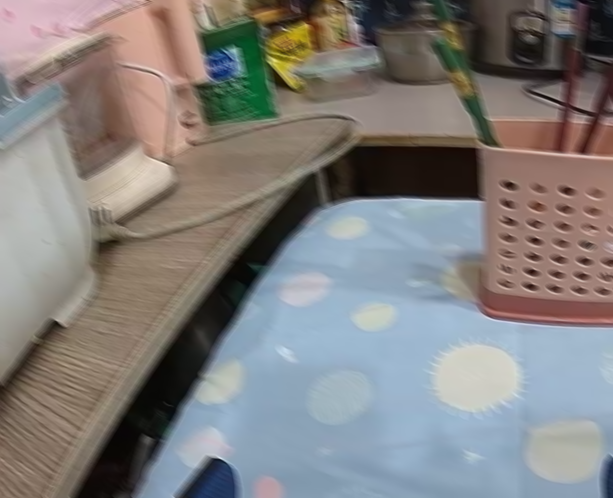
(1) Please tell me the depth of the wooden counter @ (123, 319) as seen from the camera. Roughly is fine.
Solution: 14 inches.
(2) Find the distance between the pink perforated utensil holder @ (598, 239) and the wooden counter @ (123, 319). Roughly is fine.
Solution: 14 inches.
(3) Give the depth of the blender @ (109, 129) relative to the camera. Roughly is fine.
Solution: 24 inches.
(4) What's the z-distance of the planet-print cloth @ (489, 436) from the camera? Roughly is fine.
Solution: 10 inches.
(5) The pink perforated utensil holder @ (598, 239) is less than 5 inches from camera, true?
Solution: No.
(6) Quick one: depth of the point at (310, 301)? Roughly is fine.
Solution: 16 inches.
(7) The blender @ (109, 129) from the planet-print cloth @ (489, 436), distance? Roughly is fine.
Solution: 25 inches.
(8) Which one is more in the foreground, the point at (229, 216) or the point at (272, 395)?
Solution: The point at (272, 395).
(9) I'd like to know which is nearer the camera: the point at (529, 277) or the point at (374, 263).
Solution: The point at (529, 277).
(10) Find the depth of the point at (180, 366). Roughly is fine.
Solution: 21 inches.
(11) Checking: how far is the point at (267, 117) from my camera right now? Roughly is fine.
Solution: 29 inches.
